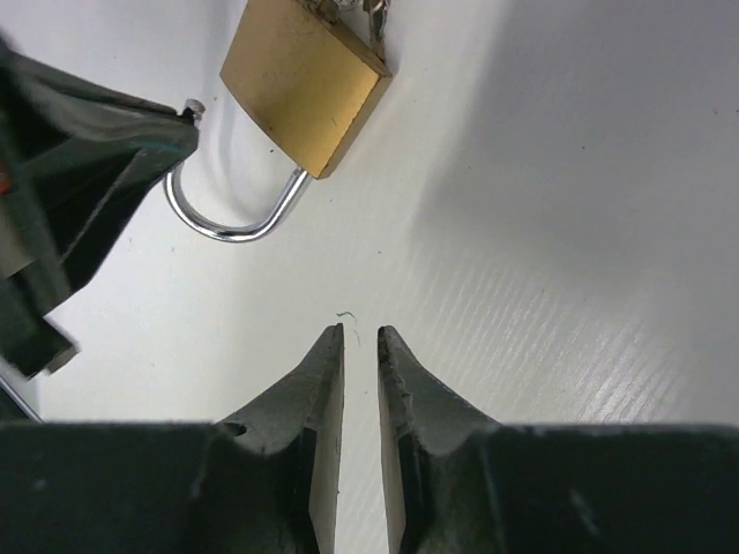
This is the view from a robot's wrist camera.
[request] Looking at this photo, what's the depth of the surface at <357, 233>?
[reply] The depth is 8.4 inches.
[request] Camera-wise, the surface at <583, 139> or the surface at <495, 305>, which is closer?
[reply] It looks like the surface at <583, 139> is nearer.
[request] the depth at the surface at <549, 230>?
[reply] I'd estimate 6.7 inches.
[request] Q: distance between the surface at <495, 305> and the surface at <574, 293>?
[reply] Estimated: 1.1 inches.
[request] Which object has the greater depth, the surface at <574, 293> or the surface at <116, 439>?
[reply] It would be the surface at <574, 293>.
